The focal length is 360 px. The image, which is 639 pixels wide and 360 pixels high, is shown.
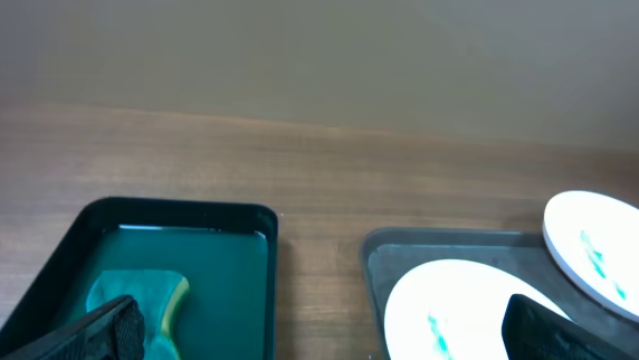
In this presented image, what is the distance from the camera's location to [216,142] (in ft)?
1.791

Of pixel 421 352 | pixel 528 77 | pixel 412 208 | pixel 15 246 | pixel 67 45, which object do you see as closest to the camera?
pixel 421 352

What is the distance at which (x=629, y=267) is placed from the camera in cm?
41.3

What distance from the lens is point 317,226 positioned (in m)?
0.425

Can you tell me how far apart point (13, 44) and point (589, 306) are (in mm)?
796

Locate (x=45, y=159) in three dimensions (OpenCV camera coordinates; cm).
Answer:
(-35.0, -2.6, 46.2)

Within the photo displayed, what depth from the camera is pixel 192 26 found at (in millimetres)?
516

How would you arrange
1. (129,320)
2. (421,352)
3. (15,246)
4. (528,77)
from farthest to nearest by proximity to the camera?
(528,77), (15,246), (421,352), (129,320)

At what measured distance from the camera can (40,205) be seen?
396mm

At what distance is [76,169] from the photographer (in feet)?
1.489

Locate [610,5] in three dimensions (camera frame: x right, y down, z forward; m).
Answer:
(0.439, -0.263, 0.541)

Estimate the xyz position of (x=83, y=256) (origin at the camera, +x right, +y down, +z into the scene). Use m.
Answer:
(-0.219, 0.071, 0.334)

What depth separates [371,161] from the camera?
0.557 m

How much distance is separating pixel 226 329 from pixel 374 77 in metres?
0.435

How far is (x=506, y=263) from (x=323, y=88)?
0.366 m

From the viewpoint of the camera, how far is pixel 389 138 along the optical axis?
0.626 m

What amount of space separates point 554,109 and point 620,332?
42.2cm

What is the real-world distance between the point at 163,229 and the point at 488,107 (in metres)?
0.552

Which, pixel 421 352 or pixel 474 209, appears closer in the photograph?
pixel 421 352

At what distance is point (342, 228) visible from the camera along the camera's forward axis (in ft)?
1.399

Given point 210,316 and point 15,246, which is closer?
point 210,316

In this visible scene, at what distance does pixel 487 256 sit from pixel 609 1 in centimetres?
44.6

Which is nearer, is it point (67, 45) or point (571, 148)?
point (67, 45)
